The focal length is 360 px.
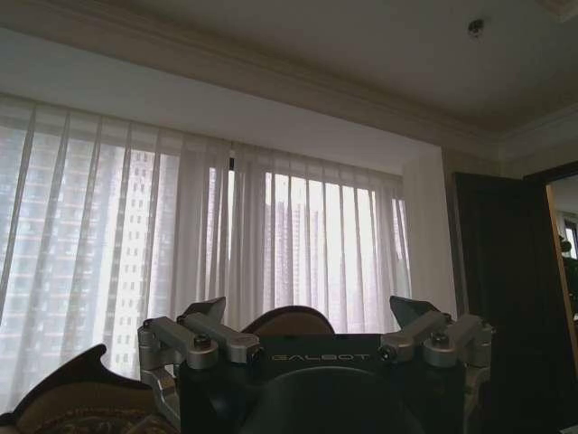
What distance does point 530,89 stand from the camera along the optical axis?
2291 mm

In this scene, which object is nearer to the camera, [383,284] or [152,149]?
[152,149]

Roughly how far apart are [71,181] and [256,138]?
125.6 centimetres

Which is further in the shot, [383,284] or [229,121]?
[383,284]

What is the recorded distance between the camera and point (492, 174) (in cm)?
286.2

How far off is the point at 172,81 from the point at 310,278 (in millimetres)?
1791

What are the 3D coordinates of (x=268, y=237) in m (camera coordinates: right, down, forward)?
(-0.193, 0.126, 2.863)

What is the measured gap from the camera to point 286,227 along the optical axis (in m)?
2.948

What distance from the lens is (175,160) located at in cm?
260.1

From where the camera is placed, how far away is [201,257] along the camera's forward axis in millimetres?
2561

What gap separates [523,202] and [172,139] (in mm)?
2607

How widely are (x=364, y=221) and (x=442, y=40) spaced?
1741 millimetres

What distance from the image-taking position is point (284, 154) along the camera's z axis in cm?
308.5

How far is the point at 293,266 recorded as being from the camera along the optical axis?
2905 millimetres

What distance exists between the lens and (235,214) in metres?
2.757

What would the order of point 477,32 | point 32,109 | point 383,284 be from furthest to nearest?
point 383,284 → point 32,109 → point 477,32

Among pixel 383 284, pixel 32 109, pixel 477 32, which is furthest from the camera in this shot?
pixel 383 284

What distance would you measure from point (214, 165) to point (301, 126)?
793 mm

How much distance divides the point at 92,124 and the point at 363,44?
181.7cm

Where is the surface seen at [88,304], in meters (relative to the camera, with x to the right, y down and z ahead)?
(-1.258, 0.509, 2.177)

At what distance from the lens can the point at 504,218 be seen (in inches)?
98.99

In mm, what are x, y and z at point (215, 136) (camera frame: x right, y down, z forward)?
(-570, -629, 2620)

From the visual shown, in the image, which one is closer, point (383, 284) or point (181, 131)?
point (181, 131)
